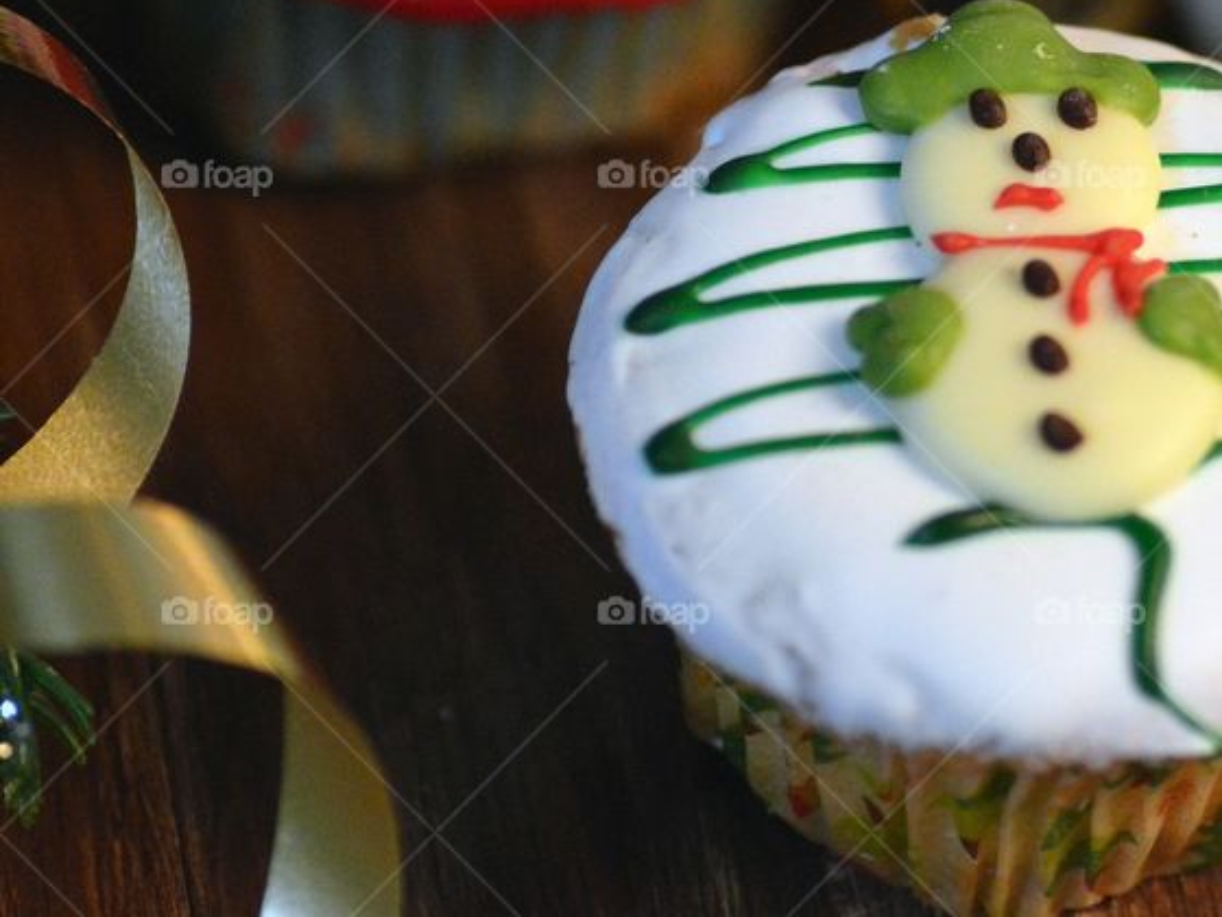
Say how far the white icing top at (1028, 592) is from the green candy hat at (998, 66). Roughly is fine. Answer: Straight line: 2 inches.
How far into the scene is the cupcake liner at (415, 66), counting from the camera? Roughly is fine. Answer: Its depth is about 13 inches.
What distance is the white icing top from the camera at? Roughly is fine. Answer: I'd estimate 10 inches.
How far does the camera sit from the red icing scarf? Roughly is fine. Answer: Around 11 inches.
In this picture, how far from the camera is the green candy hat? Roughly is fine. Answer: Close to 11 inches.
